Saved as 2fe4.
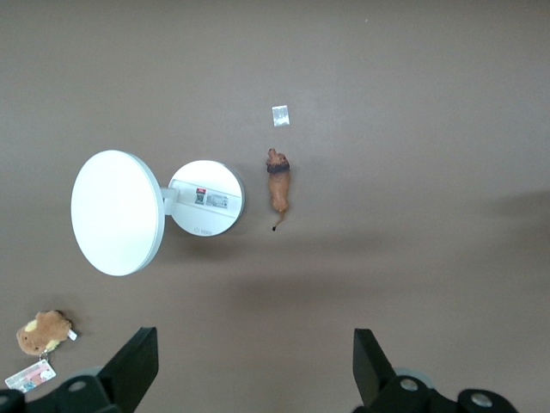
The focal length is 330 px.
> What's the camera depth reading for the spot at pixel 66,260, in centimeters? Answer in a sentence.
I'd estimate 56.3 cm.
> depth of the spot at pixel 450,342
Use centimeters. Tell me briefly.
Approximately 55.9 cm.
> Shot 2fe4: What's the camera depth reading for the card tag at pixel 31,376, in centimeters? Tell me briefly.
Around 58.4 cm.
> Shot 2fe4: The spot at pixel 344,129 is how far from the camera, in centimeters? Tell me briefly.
Estimated at 52.6 cm.
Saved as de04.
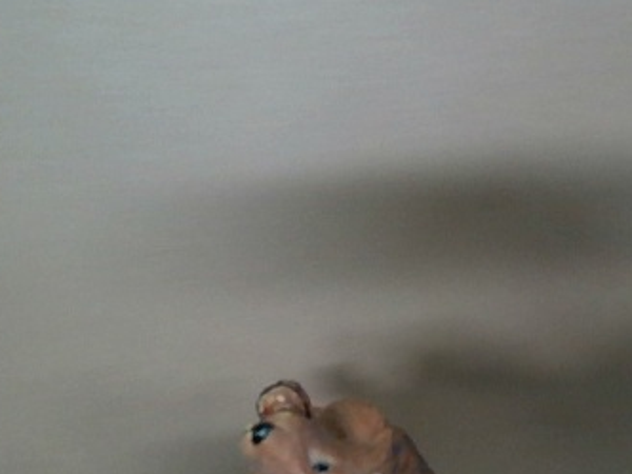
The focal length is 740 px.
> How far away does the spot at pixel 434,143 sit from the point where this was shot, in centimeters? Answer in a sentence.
I'd say 19.2 cm.
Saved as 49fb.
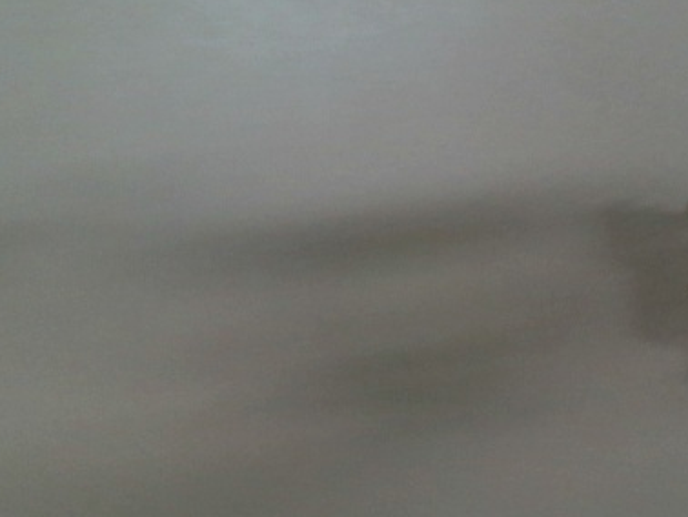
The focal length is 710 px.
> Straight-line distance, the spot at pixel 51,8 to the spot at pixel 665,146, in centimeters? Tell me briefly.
Around 32.7 cm.
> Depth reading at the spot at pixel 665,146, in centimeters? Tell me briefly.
38.3 cm or so.
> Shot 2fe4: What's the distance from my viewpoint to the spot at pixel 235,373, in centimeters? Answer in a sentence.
The depth is 57.8 cm.
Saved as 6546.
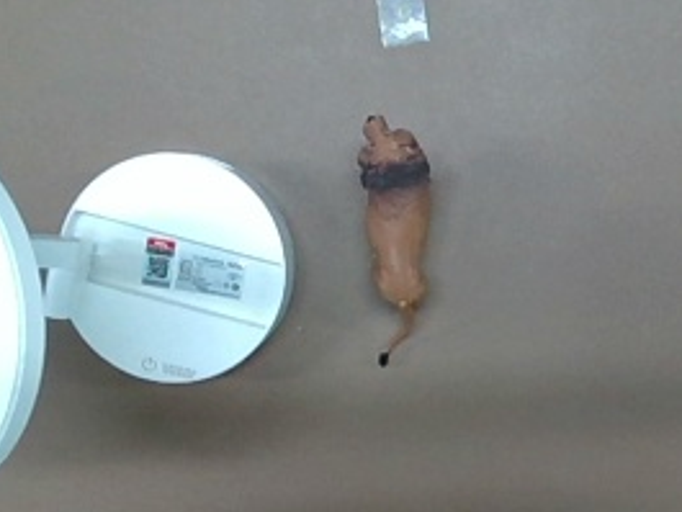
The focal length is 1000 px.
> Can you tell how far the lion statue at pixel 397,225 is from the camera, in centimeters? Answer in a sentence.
The camera is 47.8 cm from the lion statue at pixel 397,225.
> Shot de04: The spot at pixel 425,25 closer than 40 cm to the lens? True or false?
True
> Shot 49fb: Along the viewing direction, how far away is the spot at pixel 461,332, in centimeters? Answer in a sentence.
I'd say 40.7 cm.
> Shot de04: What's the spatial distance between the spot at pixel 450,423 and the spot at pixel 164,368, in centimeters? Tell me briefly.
Somewhere around 8.2 cm.
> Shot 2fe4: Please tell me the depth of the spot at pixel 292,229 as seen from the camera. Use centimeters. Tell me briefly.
Depth: 54.6 cm.
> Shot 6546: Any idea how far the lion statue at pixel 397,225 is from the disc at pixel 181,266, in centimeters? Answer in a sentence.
My estimate is 11.7 cm.
